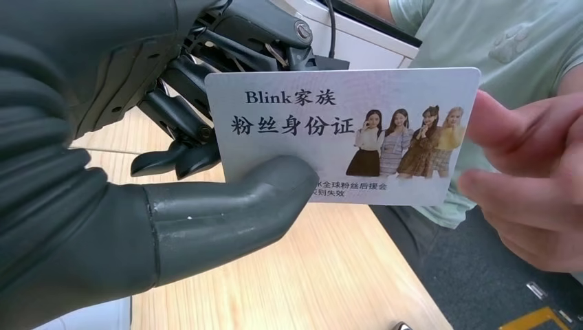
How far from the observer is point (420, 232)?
2.200 ft

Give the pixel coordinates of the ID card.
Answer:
[344,135]

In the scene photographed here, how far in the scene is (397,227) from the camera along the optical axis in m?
0.675

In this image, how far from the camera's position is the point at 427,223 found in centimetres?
67.0
